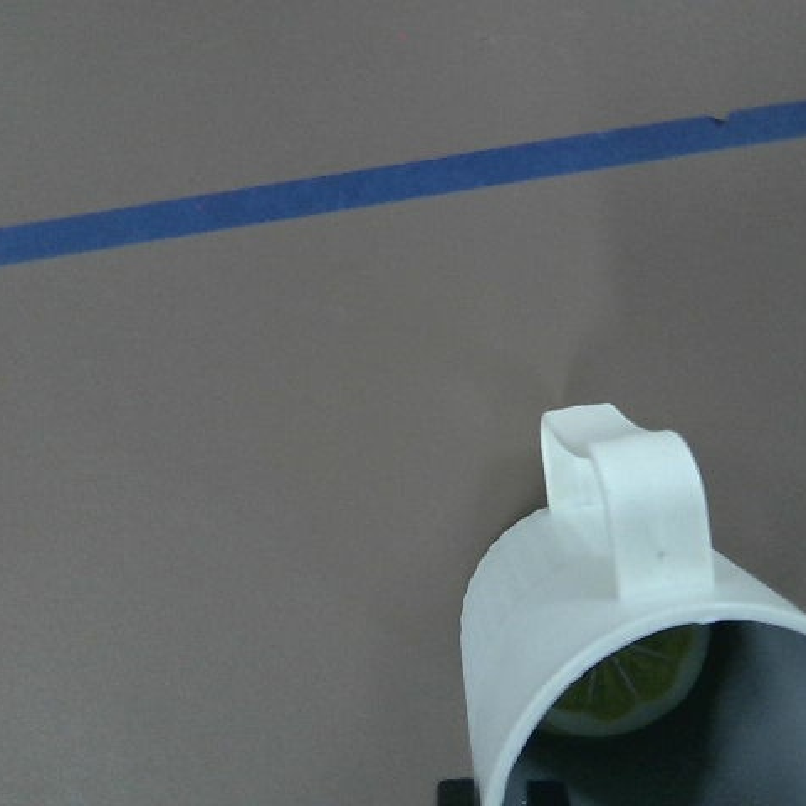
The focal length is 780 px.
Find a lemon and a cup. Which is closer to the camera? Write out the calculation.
Lemon: pixel (650, 675), depth ≈ 21.3 cm
Cup: pixel (534, 637), depth ≈ 15.3 cm
Comparison: 15.3 < 21.3
Closer to the camera: cup
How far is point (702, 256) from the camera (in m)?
0.22
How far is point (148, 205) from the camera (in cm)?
21.3
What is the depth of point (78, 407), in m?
0.22
